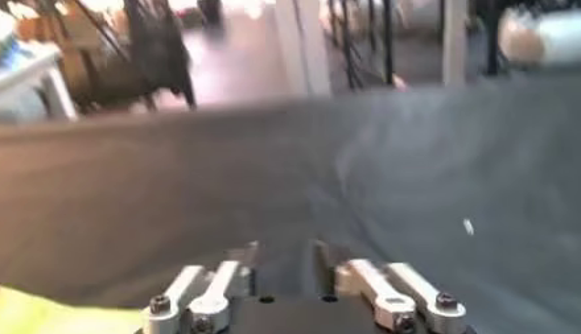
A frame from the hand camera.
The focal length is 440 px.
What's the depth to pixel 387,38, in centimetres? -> 211.7 cm.
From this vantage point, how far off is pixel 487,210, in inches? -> 12.8 in.
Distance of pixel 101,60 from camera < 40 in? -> No.
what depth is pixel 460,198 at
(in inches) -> 13.4 in.
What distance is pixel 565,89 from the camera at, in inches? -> 18.6 in.
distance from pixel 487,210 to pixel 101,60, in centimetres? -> 190.1 cm.
